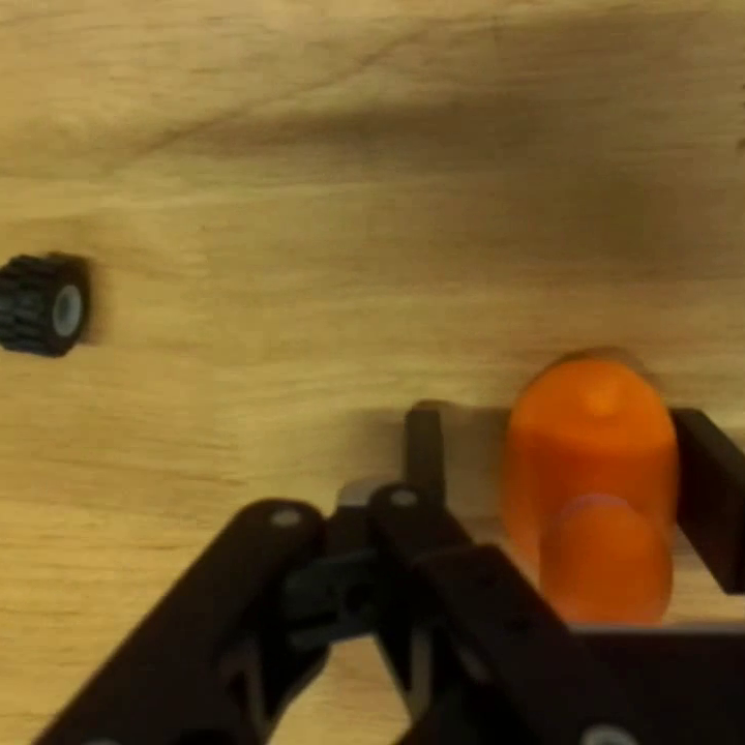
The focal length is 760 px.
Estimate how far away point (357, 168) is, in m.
0.156
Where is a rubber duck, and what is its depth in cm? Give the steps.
Location: (593, 466)
Opposite edges: (501, 485), (677, 490)
Span in the image = √((677 − 501)² + (490 − 485)²) = 176 px
True span ≈ 3.5 cm
Depth = focal length × true span / span in the image = 760 × 3.5 / 176 = 15.1 cm
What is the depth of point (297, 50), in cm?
15.0
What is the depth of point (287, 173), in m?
0.158
